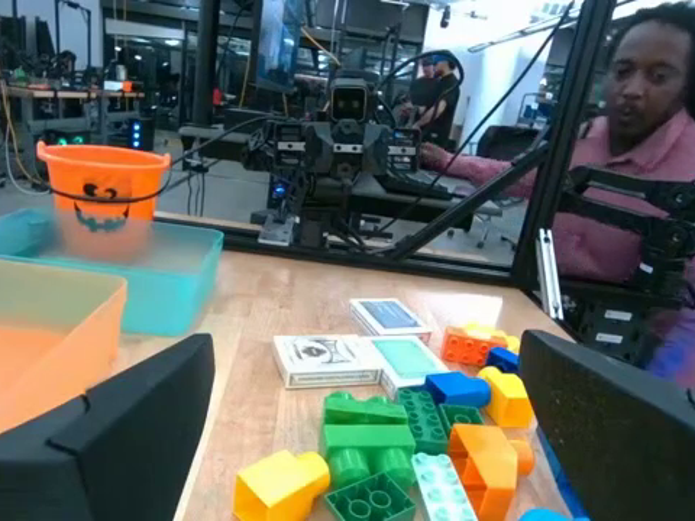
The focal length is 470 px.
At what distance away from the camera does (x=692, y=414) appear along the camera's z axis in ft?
0.222

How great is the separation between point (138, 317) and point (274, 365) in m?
0.143

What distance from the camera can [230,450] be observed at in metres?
0.327

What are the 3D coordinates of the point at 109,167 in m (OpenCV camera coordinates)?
(-0.297, -0.116, 0.567)

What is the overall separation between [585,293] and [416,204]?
0.412m

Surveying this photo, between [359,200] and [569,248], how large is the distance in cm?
45.9

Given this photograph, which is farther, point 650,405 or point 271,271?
point 271,271

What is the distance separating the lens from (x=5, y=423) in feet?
0.823

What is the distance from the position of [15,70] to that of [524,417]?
4524 millimetres

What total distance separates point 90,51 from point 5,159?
1.219 m

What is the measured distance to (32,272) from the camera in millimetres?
411

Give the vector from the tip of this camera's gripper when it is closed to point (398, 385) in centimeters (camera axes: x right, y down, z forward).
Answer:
(4.1, 9.1, 30.7)

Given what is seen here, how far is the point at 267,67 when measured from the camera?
1.163m

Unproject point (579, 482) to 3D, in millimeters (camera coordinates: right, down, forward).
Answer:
(43, 41, 88)

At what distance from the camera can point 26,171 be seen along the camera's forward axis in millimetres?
3632

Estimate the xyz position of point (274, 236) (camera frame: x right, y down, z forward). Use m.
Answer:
(-0.123, -0.040, 0.779)

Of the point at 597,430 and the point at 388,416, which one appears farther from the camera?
the point at 388,416

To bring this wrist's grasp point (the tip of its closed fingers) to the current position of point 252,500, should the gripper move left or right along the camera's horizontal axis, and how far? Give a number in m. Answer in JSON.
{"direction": "left", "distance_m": 0.058}

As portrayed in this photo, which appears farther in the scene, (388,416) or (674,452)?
(388,416)

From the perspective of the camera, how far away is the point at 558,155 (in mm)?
720

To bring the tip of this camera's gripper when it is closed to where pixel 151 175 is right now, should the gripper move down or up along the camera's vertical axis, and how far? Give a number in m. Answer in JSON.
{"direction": "up", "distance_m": 0.130}

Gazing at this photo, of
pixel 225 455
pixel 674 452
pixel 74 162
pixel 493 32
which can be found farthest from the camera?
pixel 493 32

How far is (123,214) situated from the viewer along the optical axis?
0.593 meters

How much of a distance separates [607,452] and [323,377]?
36.0 cm

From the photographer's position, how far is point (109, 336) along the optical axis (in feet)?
1.269

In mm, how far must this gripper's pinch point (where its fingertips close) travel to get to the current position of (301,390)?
323

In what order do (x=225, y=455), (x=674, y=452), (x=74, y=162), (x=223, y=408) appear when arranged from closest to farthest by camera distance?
1. (x=674, y=452)
2. (x=225, y=455)
3. (x=223, y=408)
4. (x=74, y=162)
